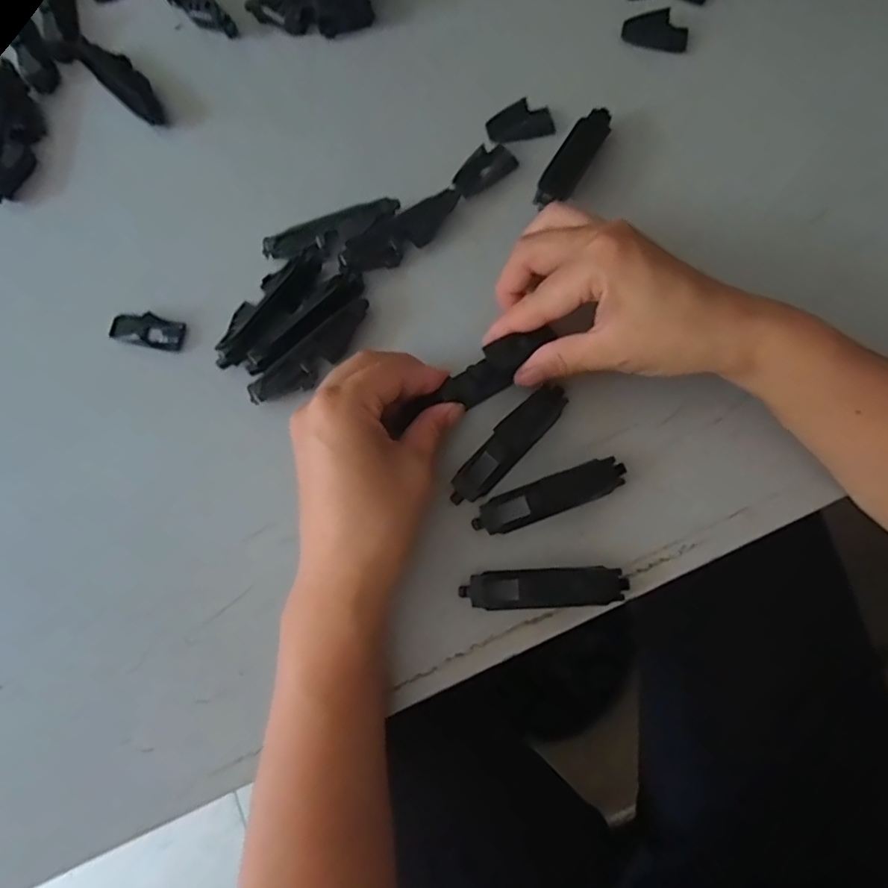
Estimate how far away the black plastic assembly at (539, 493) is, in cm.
30.4
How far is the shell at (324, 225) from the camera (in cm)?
33.9
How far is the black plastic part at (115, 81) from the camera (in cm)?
37.0
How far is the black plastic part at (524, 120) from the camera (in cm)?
35.6
